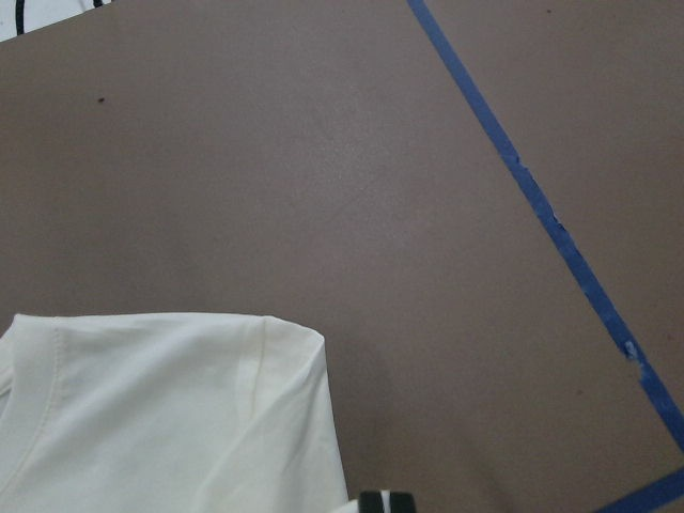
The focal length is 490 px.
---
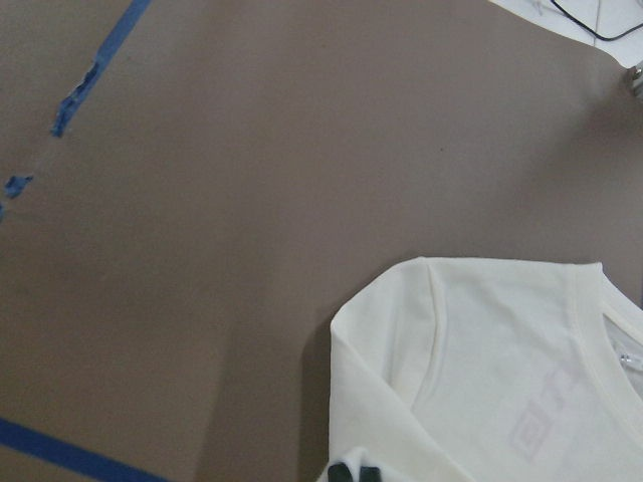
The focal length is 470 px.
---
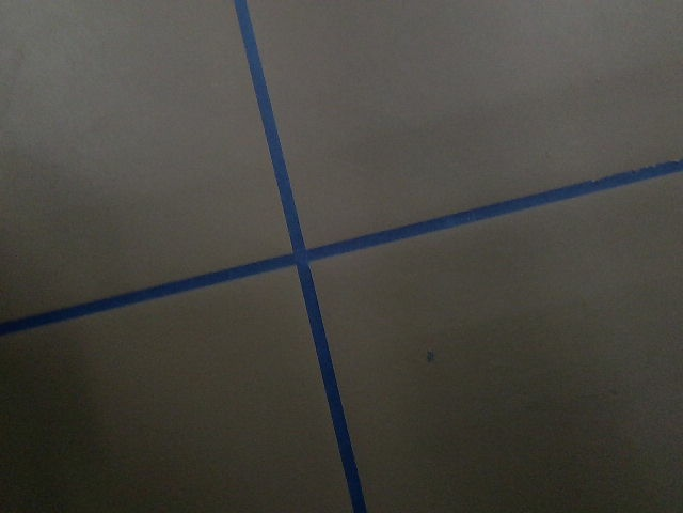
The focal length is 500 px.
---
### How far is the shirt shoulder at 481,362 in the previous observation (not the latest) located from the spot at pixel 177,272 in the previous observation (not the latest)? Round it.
19 cm.

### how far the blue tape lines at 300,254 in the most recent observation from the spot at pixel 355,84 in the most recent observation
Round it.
14 cm.

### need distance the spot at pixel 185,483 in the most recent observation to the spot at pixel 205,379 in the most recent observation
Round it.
8 cm.

